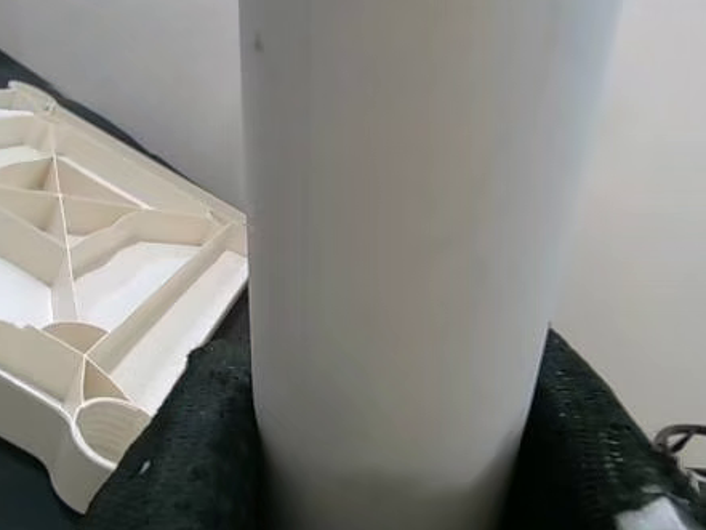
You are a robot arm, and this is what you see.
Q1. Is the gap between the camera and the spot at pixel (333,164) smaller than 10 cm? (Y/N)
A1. Y.

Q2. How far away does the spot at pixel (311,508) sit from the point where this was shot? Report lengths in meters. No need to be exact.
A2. 0.07 m.

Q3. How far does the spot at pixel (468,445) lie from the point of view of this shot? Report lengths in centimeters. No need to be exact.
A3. 6 cm.

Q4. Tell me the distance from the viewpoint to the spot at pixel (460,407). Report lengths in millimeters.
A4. 61 mm.

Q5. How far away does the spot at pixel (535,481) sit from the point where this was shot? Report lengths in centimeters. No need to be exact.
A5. 7 cm.

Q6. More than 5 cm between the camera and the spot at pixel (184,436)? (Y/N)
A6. Y.

